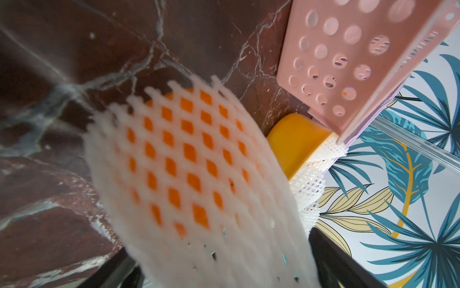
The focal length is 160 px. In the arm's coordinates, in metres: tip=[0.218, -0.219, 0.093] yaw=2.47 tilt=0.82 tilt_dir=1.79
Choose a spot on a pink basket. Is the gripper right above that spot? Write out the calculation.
Pink basket: pixel (355, 47)
Spot straight below the gripper: (168, 147)
Gap right in the picture ≈ 0.113 m
Gap up in the picture ≈ 0.060 m
Picture right, in the arm's axes = (cos(yaw), sin(yaw)) = (cos(2.47), sin(2.47)) = (-0.783, 0.622)
Picture up, in the arm's axes = (-sin(yaw), cos(yaw)) = (-0.622, -0.783)
Move = gap right × picture right + gap up × picture up = 0.113 × (-0.783, 0.622) + 0.060 × (-0.622, -0.783) = (-0.126, 0.023) m
New position = tip + move = (0.218, -0.219) + (-0.126, 0.023) = (0.092, -0.196) m
Length of the move = √((-0.126)² + 0.023²) = 0.128 m
Lined up (within 0.02 m)? 0.128 ≥ 0.02, so no
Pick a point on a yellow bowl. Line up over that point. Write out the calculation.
Yellow bowl: pixel (297, 135)
Spot straight below the gripper: (168, 147)
Gap right in the picture ≈ 0.142 m
Gap up in the picture ≈ -0.056 m (measured parallel to the ground, though from here the point appears above the landing spot)
Picture right, in the arm's axes = (cos(yaw), sin(yaw)) = (cos(2.47), sin(2.47)) = (-0.783, 0.622)
Picture up, in the arm's axes = (-sin(yaw), cos(yaw)) = (-0.622, -0.783)
Move = gap right × picture right + gap up × picture up = 0.142 × (-0.783, 0.622) + (-0.056) × (-0.622, -0.783) = (-0.076, 0.132) m
New position = tip + move = (0.218, -0.219) + (-0.076, 0.132) = (0.142, -0.087) m
Length of the move = √((-0.076)² + 0.132²) = 0.152 m
Lined up before moving (within 0.02 m)? 0.152 ≥ 0.02, so no
